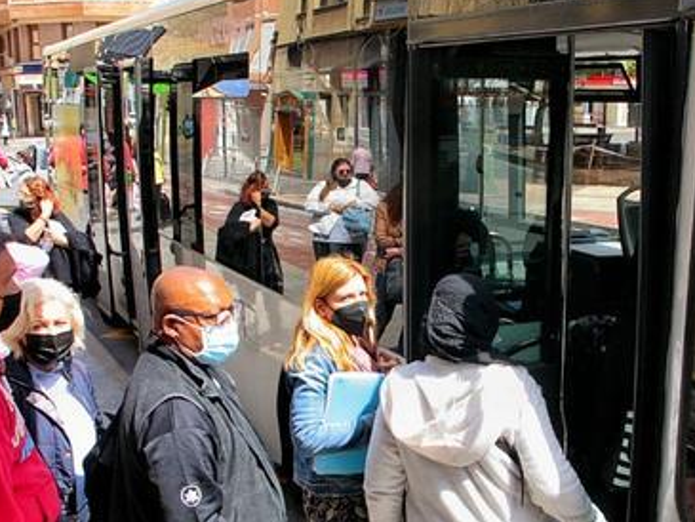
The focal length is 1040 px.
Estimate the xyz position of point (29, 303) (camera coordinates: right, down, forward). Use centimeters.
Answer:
(-95, 13, 325)

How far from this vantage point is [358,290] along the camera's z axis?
11.2 feet

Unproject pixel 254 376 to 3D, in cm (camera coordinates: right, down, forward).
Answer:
(-51, 65, 589)

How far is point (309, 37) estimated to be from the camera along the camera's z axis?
4.89 m

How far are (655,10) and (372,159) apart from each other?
1775 mm

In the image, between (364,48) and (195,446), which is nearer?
(195,446)

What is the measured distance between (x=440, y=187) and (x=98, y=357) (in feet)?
20.8

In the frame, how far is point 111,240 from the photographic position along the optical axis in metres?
10.2

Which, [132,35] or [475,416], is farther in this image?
[132,35]

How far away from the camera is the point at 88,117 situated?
11.2 m

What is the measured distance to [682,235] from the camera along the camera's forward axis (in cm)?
252

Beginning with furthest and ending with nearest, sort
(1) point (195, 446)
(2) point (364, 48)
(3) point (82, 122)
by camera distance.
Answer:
(3) point (82, 122), (2) point (364, 48), (1) point (195, 446)

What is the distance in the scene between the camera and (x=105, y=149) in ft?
33.0

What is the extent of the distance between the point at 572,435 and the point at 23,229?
544cm

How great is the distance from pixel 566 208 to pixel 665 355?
116cm

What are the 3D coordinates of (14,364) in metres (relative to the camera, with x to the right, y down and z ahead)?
(-0.97, 0.31, 3.16)

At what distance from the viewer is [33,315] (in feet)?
10.5

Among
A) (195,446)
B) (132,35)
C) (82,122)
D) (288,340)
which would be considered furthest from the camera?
(82,122)

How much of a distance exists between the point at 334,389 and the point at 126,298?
7047mm

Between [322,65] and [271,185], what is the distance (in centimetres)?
85

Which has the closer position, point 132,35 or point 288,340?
point 288,340

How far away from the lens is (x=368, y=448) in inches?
126

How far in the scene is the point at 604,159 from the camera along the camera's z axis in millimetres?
3687
